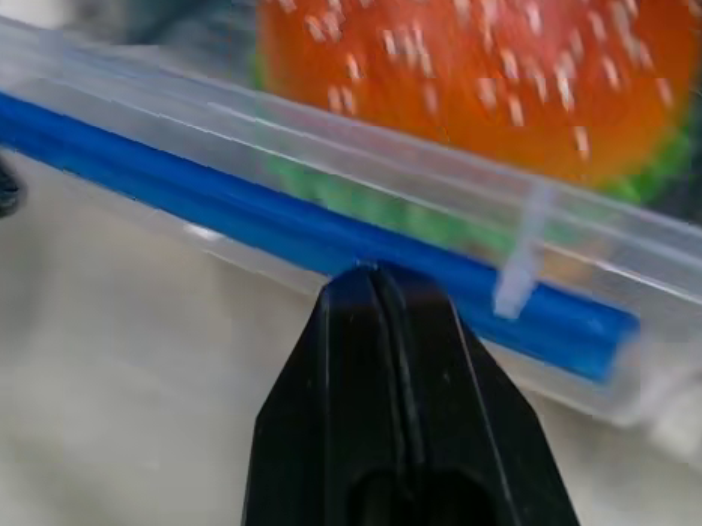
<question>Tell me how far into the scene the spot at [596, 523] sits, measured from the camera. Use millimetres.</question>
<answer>143mm</answer>
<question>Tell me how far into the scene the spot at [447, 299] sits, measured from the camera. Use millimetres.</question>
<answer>78mm</answer>
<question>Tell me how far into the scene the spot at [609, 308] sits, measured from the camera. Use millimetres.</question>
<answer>90mm</answer>
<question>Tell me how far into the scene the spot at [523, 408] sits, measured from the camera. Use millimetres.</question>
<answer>67mm</answer>
